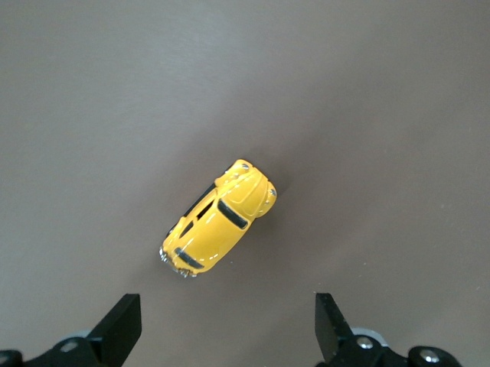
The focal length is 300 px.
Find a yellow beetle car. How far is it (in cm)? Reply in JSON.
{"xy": [218, 219], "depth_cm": 22.3}
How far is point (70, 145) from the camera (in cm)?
23.3
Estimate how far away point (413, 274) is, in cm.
29.2
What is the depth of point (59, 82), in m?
0.222
